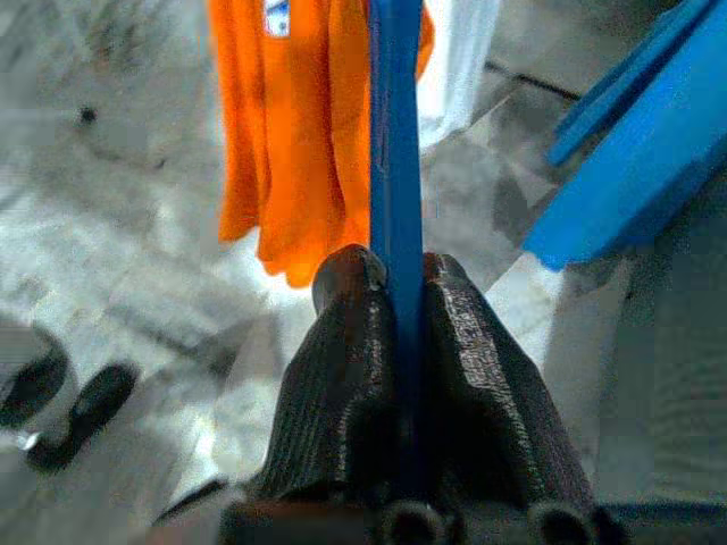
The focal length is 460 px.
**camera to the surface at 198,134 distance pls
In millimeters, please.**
I'd say 991 mm.

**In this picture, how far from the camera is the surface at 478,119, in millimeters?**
I'd say 1091 mm.

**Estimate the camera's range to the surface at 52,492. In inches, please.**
Roughly 27.5 in from the viewpoint.

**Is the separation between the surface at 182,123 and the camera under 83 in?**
Yep

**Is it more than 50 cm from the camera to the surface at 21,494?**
Yep

